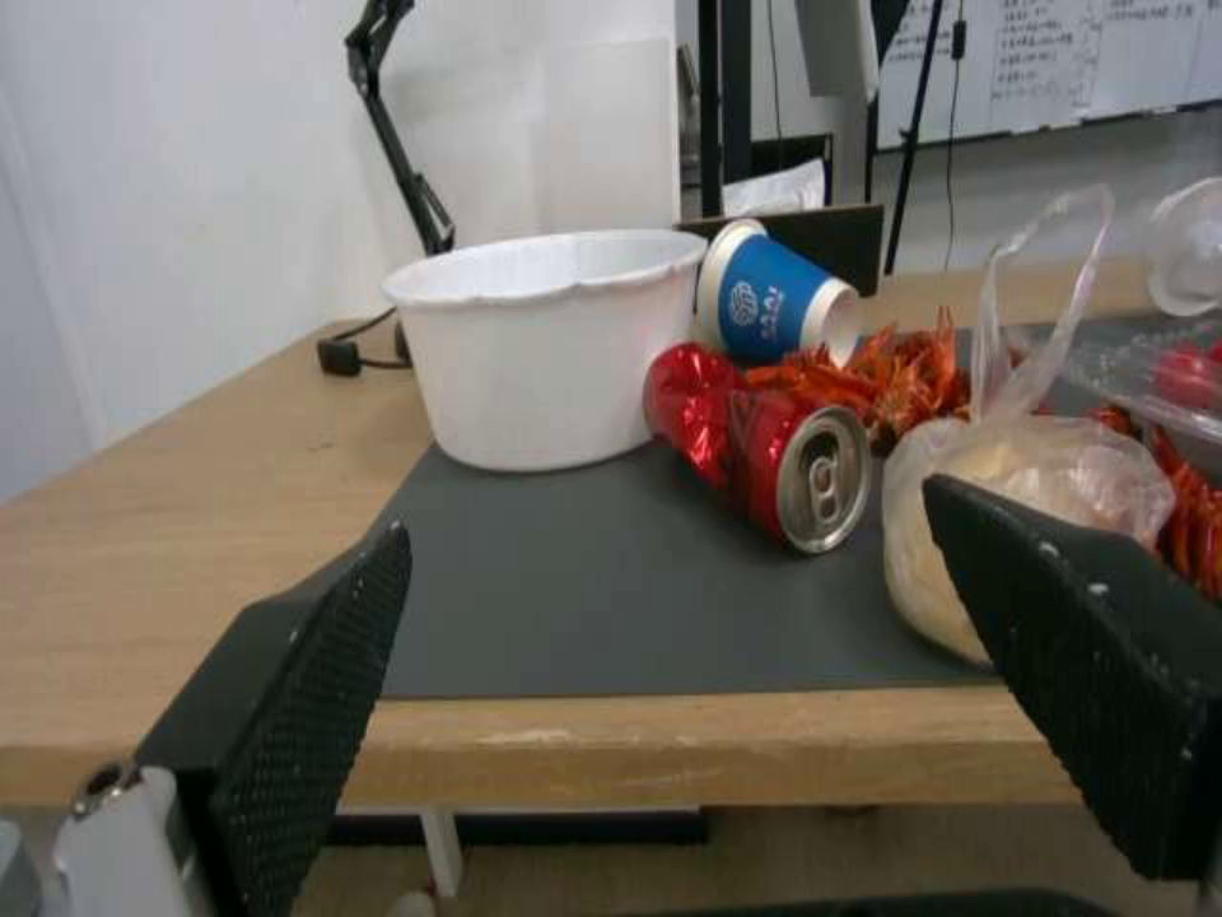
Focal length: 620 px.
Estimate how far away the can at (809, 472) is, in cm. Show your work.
True size ≈ 6.3 cm
Edges: (735, 471), (870, 473)
Size in the image = √((870 − 735)² + (473 − 471)²) = 135 px
Distance = focal length × true size / size in the image = 620 × 6.3 / 135 = 28.9 cm
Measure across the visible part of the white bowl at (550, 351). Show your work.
True size ≈ 17.4 cm
Edges: (416, 367), (687, 336)
Size in the image = √((687 − 416)² + (367 − 336)²) = 273 px
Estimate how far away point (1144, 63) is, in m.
2.243
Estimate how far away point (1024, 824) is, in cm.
111.4
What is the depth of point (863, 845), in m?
1.116
